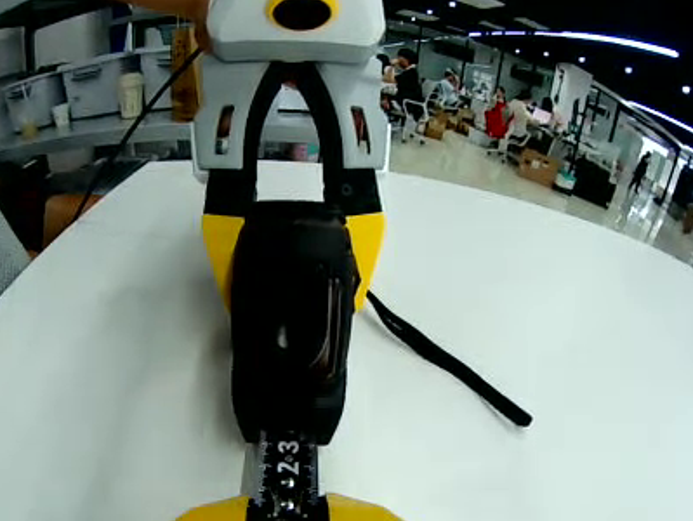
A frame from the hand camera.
6cm: is the blade near x=283, y=459 farther than that from the camera? (Y/N) Y
Where along the depth axis is the spot at pixel x=132, y=87, counting from the camera (centimeters)? Tell me briefly. Estimated at 91.5cm.
Estimate how far from the lens the spot at pixel x=195, y=263 is. In centimeters, please. Tell me briefly. It's 26.3cm away.
how far the spot at pixel x=63, y=431 from the blade near x=283, y=459
In centimeters, please. Tell me briefly. About 11.6cm.
